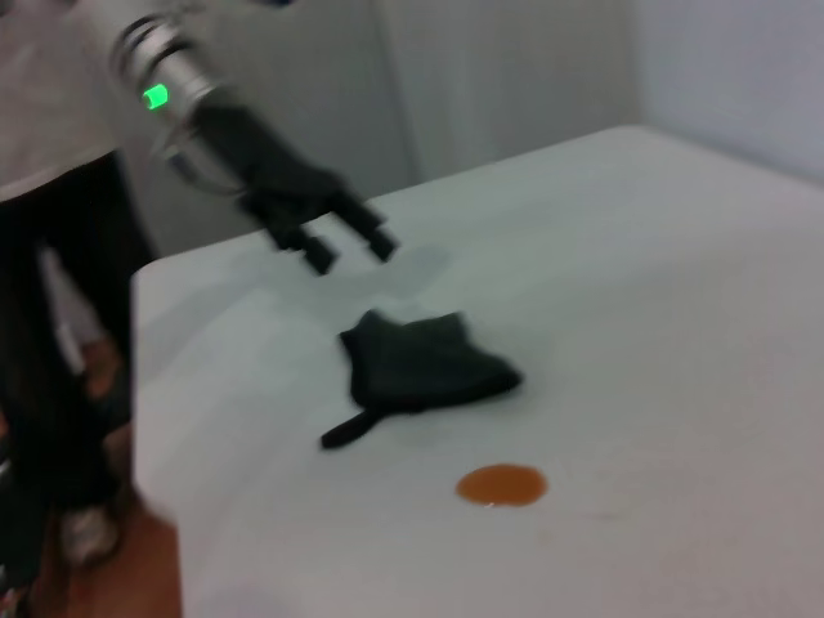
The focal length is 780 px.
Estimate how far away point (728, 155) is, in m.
0.819
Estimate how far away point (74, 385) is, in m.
1.598
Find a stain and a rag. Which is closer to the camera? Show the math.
Stain: at (501, 483), depth ~ 43.1 cm
Rag: at (426, 361), depth ~ 52.5 cm
Comparison: 43.1 < 52.5
Closer to the camera: stain
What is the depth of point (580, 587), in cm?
36.3
